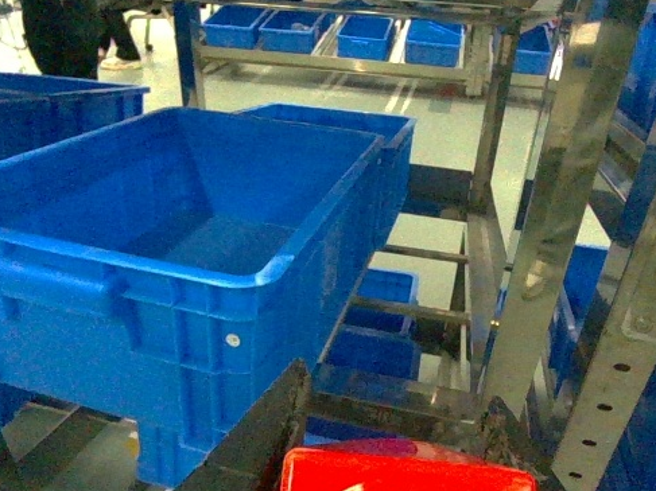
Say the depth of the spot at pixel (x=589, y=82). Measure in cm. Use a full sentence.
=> The depth of the spot at pixel (x=589, y=82) is 31.3cm.
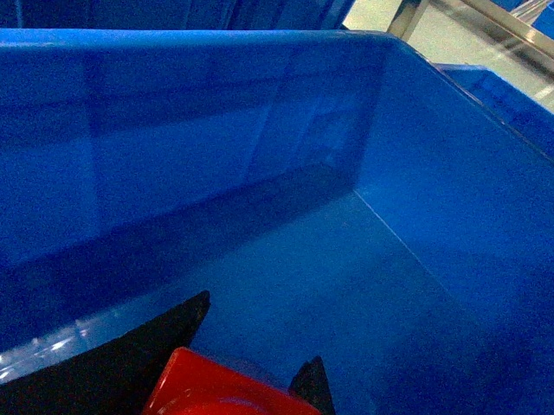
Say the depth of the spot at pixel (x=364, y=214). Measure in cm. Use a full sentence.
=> The depth of the spot at pixel (x=364, y=214) is 37.4cm.
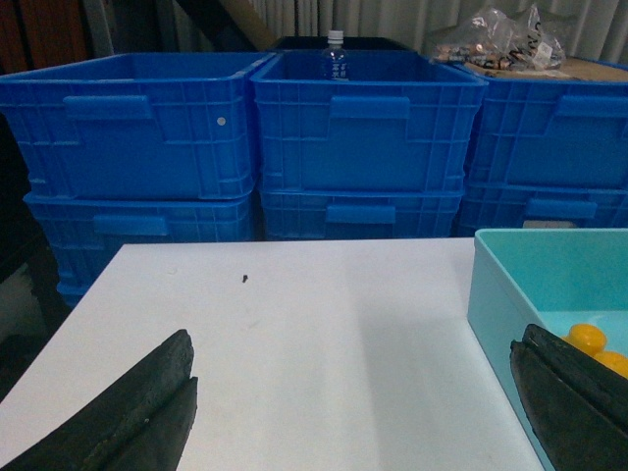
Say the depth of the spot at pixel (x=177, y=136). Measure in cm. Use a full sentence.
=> The depth of the spot at pixel (x=177, y=136) is 51.2cm.
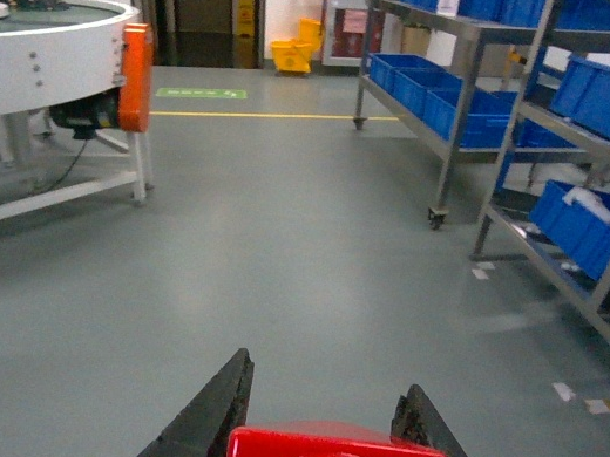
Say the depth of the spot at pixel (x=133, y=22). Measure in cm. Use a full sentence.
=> The depth of the spot at pixel (x=133, y=22) is 192.7cm.
